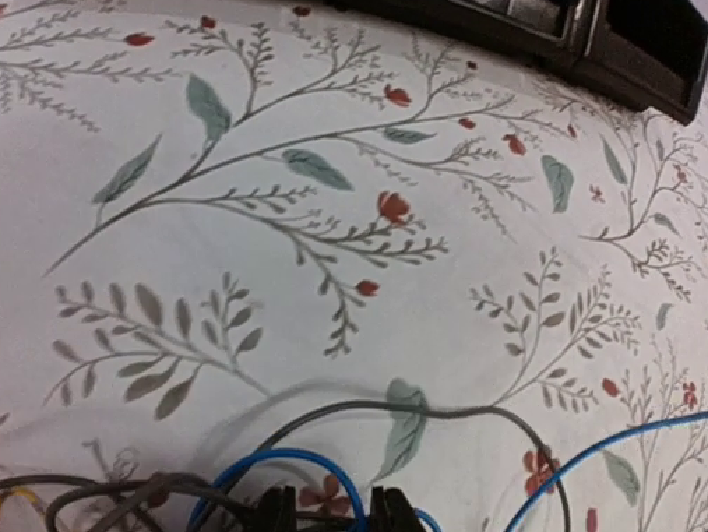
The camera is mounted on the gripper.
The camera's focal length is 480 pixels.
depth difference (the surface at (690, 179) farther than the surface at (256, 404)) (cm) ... 16
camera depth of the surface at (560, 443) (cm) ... 13
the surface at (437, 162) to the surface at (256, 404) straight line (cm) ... 10
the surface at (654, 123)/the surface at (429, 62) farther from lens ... surface at (654, 123)
